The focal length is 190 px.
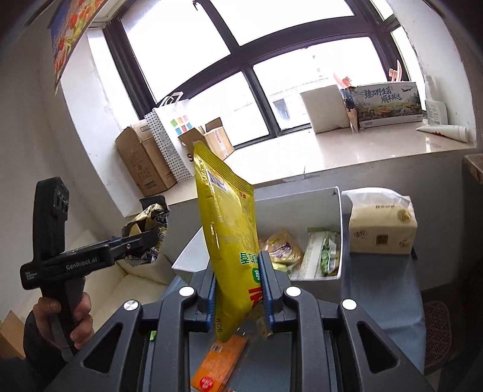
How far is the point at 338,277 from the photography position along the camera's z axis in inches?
6.70

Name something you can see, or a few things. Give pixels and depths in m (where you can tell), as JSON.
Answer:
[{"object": "tissue pack", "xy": [382, 223], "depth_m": 0.243}, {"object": "white box", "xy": [340, 229]}, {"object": "crumpled chip bag", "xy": [145, 220], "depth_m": 0.194}, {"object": "tall yellow pouch", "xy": [226, 217], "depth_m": 0.102}, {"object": "blue-grey table", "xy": [383, 301], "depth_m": 0.197}]

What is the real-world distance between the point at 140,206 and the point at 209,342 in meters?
0.807

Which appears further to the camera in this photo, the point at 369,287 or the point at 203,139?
the point at 203,139

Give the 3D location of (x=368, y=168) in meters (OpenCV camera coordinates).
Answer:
(0.287, -0.089, 0.328)

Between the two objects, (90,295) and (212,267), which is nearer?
(212,267)

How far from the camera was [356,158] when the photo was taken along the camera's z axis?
0.358 meters

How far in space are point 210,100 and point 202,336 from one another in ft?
3.548

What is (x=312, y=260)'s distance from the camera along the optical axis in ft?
0.981

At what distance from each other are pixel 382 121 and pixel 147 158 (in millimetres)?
1029

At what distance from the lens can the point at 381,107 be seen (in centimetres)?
42.8

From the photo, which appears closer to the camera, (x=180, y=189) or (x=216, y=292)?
(x=216, y=292)

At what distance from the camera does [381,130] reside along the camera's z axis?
0.437 m

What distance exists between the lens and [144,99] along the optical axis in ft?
3.316

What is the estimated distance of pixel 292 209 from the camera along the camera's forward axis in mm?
382

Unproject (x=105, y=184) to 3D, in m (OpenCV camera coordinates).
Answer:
(-0.699, -0.129, 0.790)

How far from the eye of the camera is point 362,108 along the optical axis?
18.42 inches

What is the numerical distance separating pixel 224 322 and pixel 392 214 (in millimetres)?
315
